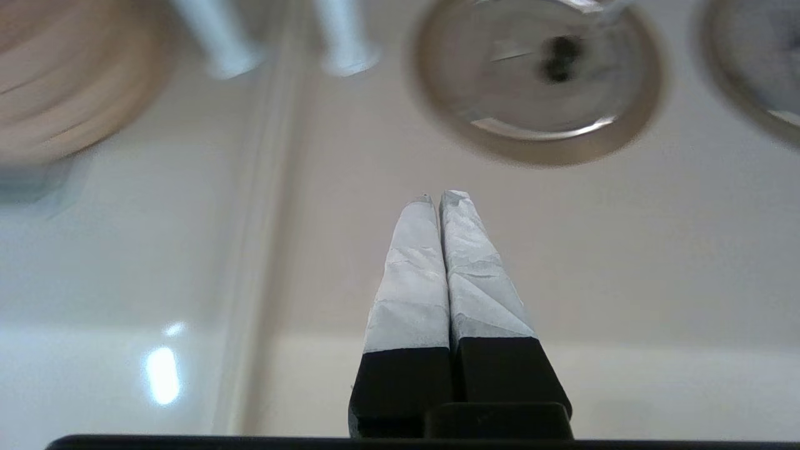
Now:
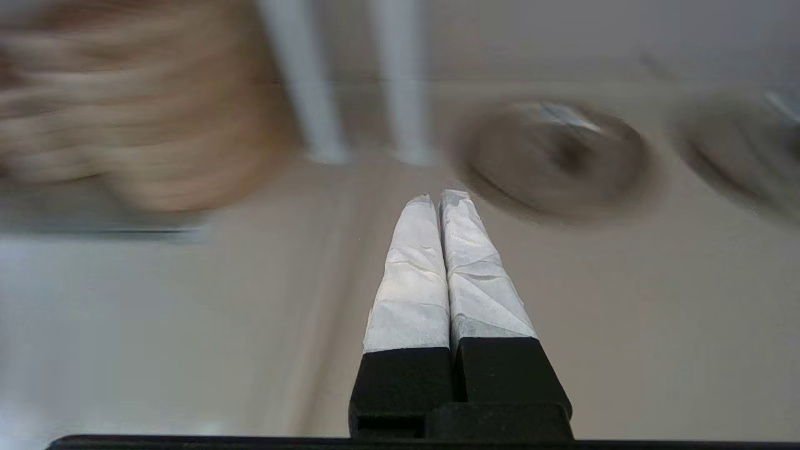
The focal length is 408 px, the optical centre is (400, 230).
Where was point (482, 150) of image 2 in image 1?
[440, 50]
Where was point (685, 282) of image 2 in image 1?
[683, 240]
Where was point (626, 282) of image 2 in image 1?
[616, 244]
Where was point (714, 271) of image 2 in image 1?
[716, 224]
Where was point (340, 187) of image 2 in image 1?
[253, 114]
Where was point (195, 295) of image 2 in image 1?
[80, 288]
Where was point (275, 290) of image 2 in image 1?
[185, 276]
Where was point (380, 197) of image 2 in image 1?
[308, 129]
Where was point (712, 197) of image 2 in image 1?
[723, 118]
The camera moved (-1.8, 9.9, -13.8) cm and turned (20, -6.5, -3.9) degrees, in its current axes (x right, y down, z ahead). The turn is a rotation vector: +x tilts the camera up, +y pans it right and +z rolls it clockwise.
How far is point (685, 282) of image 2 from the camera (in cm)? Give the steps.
Match in image 1: (683, 240)
Lens distortion: small
With the camera's turn undone = (683, 240) rotated by (-20, 6.5, 3.9) degrees = (781, 424)
Shift in y = 424 - 282 = 142 px
Pixels from centre = 424 - 230 = 194 px
Depth = (focal length * move down - pixels from centre * move ahead) / shift = (408 * 9.9 - 194 * (-13.8)) / 142 = (4039.2 - (-2677.2)) / 142 = 6716.4 / 142 = 47.3 cm
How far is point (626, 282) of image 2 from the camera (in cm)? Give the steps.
Match in image 1: (616, 244)
Lens distortion: small
With the camera's turn undone = (616, 244) rotated by (-20, 6.5, 3.9) degrees = (696, 421)
Shift in y = 421 - 282 = 139 px
Pixels from centre = 421 - 230 = 191 px
Depth = (focal length * move down - pixels from centre * move ahead) / shift = (408 * 9.9 - 191 * (-13.8)) / 139 = (4039.2 - (-2635.8)) / 139 = 6675 / 139 = 48.0 cm
